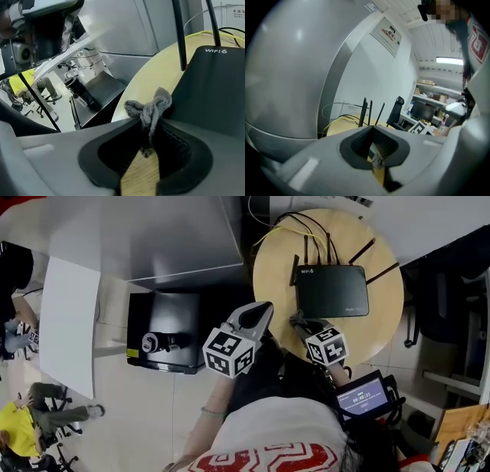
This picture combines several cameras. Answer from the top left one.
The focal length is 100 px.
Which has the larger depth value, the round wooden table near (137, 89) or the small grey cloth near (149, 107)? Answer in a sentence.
It would be the round wooden table.
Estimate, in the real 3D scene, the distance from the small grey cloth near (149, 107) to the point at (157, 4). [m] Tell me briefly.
Somewhere around 0.385m.
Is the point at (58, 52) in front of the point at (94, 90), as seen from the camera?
yes
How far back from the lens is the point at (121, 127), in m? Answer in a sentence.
The point at (121, 127) sits about 0.091m away.
